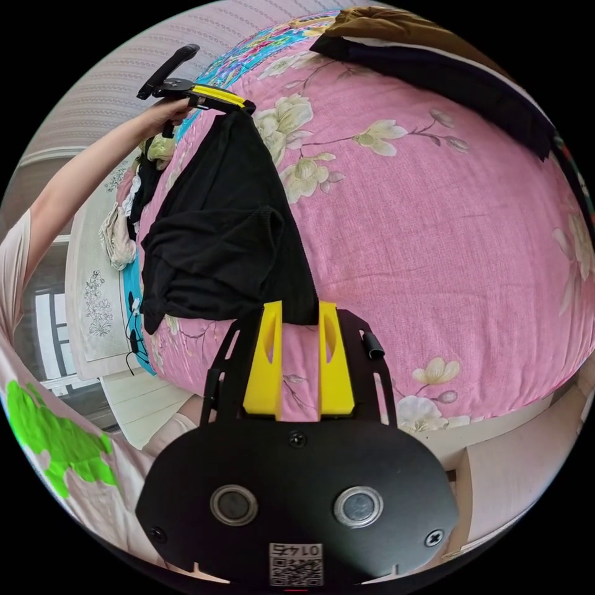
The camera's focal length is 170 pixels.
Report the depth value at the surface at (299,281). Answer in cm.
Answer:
16.4 centimetres
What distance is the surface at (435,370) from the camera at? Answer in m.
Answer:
0.112 metres
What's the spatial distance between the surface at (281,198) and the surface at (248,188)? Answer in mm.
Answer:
68 millimetres
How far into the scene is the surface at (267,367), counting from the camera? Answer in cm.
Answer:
7.4 centimetres
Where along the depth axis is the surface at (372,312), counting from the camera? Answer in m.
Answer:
0.138 metres
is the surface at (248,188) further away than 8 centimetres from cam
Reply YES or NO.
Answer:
YES
